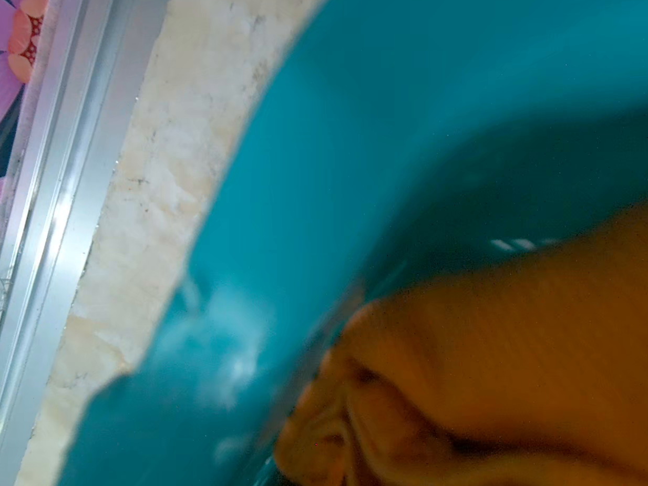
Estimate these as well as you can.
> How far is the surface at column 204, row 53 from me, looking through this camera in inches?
5.2 inches
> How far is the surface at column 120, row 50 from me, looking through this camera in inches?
7.1 inches
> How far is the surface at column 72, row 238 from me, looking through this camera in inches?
8.2 inches
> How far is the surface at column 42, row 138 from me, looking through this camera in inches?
7.9 inches
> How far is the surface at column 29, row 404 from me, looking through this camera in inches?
8.9 inches
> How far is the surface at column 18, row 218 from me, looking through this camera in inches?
8.4 inches
